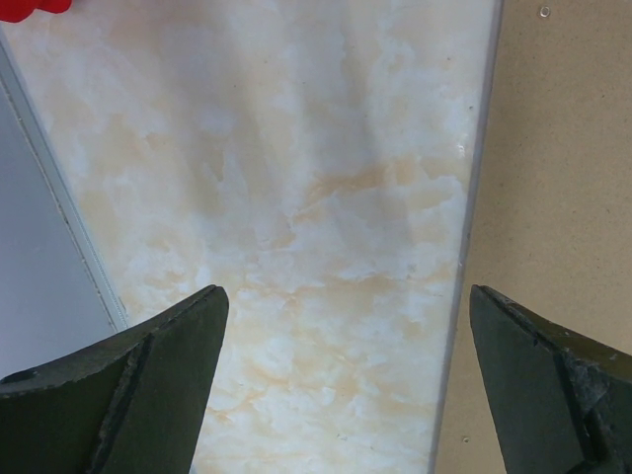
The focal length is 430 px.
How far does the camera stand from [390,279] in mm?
201

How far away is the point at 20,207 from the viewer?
23.4 cm

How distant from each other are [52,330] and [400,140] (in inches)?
8.63

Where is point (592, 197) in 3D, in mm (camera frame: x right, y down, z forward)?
(113, -16, 166)

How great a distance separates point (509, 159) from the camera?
0.169 m

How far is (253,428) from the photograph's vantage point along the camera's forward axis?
0.839 ft

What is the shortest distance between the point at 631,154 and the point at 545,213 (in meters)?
0.038

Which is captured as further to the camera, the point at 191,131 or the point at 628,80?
the point at 191,131

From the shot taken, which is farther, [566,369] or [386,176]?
[386,176]

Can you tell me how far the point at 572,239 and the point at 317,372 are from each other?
0.142 m

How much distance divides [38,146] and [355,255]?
0.549 feet

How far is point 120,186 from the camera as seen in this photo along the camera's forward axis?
21.8cm

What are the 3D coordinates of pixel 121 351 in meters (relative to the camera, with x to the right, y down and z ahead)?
(-0.040, 0.023, 0.090)

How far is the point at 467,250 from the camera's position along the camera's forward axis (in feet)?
0.613

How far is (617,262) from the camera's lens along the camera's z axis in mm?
172

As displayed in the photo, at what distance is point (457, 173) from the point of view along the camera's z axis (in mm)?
176

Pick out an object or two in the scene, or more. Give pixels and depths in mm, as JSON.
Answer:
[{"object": "table", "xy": [315, 197], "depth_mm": 196}]

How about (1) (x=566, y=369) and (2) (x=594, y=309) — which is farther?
(2) (x=594, y=309)
